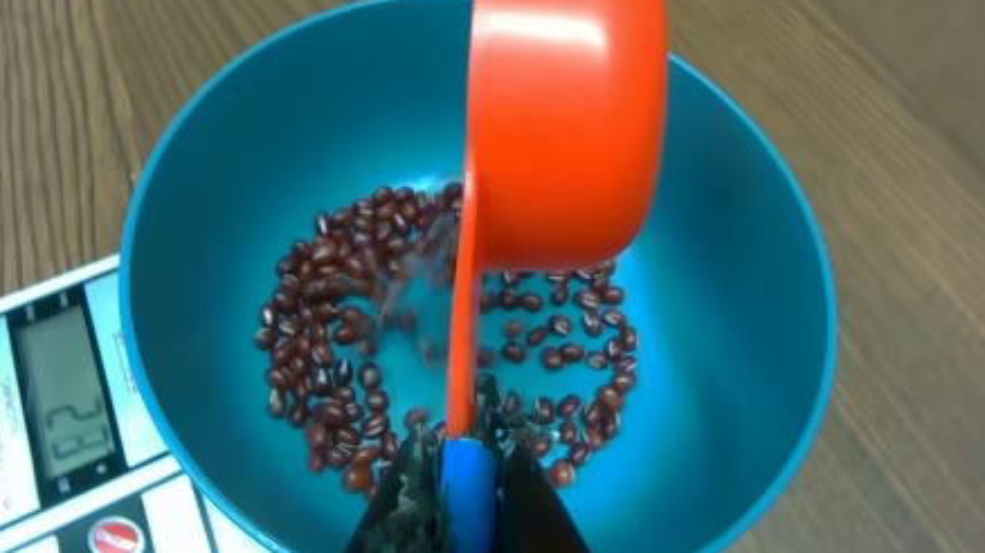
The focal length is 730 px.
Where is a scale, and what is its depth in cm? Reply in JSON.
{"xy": [97, 538], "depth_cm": 20.0}
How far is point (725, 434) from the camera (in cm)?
18.4
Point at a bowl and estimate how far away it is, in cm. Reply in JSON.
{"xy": [322, 122], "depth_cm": 22.4}
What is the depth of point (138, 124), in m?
0.302
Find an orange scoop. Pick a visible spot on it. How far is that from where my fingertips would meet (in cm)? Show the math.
Where the fingertips would meet: pixel (486, 480), depth ≈ 9.5 cm
Orange scoop: pixel (567, 39), depth ≈ 10.2 cm
Forward = object depth − fingertip depth = 10.2 − 9.5 = 0.7 cm
Right of the fingertips ≈ 1.1 cm
Down from the fingertips ≈ -5.9 cm
Distance = √(forward² + right² + down²) = √(0.7² + 1.1² + (-5.9)²) = 6.0 cm
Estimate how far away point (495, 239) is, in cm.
10.9
